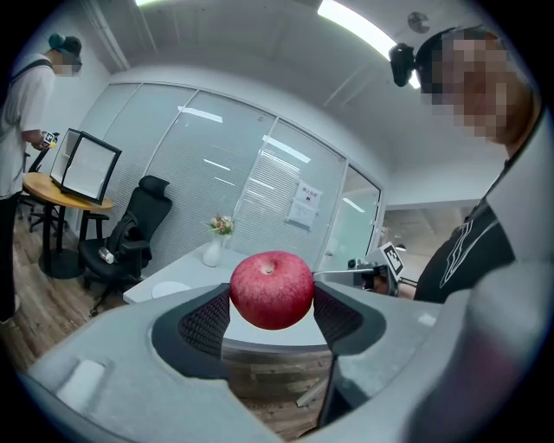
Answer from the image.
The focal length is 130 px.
Measured from the camera, the surface at (202, 131) is 3.9 feet away.
From where the picture was taken, the surface at (214, 114) is about 4.0 feet away.
The nearer to the camera, of the surface at (338, 181) and the surface at (207, 216), is the surface at (207, 216).
Out of the surface at (156, 253) and the surface at (323, 253), the one further from the camera is the surface at (323, 253).
